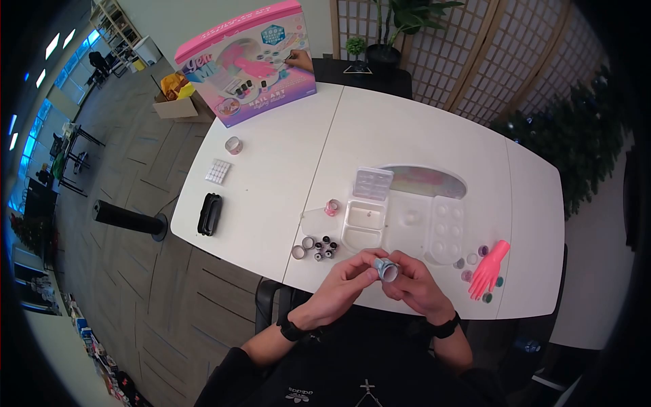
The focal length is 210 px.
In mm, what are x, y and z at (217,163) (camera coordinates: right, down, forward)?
(-309, -106, 554)

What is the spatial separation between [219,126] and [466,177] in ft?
2.470

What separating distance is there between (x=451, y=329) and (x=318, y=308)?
0.255 metres

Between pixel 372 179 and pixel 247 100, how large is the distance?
16.45 inches

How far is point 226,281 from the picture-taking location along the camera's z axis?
4.053 feet

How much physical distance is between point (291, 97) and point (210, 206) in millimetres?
402

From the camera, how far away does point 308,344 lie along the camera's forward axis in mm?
325

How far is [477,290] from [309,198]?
50.7 cm

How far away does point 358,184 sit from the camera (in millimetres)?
425

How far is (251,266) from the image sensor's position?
47.5 cm

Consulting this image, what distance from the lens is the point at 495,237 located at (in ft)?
1.394

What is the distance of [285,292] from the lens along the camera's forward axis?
0.668 meters

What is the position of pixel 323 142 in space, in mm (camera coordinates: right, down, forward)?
(4, -152, 547)

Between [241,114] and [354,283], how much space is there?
1.849 feet

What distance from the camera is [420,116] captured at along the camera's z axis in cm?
53.9

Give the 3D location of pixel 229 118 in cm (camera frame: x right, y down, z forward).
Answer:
(-28.8, -24.7, 56.5)

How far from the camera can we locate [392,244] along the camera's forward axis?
43.1 centimetres

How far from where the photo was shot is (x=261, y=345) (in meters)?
0.310
